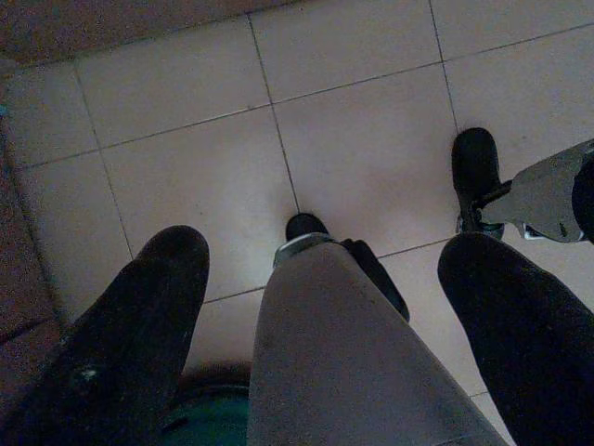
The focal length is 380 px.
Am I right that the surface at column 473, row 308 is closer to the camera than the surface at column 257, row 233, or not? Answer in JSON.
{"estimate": true}
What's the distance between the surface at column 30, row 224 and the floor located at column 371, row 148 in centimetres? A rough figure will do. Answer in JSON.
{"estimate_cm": 57}
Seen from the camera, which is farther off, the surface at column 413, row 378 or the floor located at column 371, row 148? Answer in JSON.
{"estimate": "floor located at column 371, row 148"}
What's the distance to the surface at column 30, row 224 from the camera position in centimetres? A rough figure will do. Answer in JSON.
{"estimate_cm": 61}
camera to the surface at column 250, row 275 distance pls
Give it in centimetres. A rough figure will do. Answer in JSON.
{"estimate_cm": 63}
